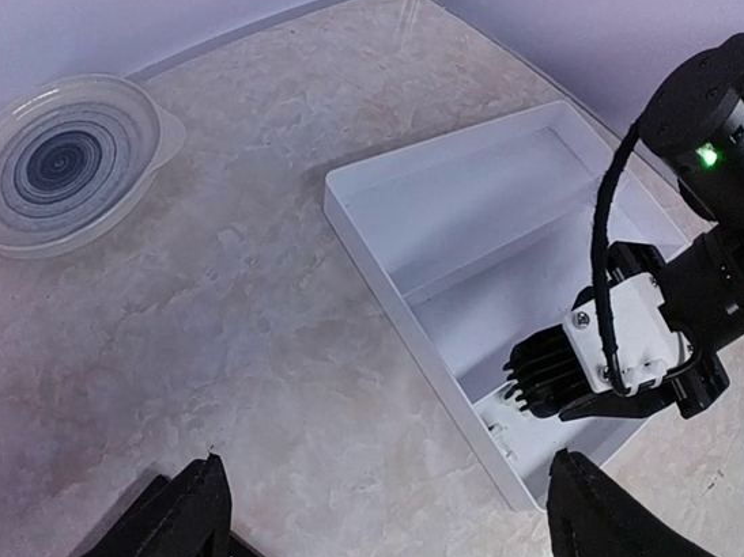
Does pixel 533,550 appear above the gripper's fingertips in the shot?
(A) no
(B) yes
(A) no
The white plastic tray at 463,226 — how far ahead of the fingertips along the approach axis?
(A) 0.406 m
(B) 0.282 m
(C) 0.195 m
(B) 0.282 m
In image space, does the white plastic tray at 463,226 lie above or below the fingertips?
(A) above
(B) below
(A) above
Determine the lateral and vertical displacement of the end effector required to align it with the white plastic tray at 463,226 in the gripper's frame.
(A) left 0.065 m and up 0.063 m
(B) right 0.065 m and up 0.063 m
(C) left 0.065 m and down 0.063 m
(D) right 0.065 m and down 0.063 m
(D) right 0.065 m and down 0.063 m
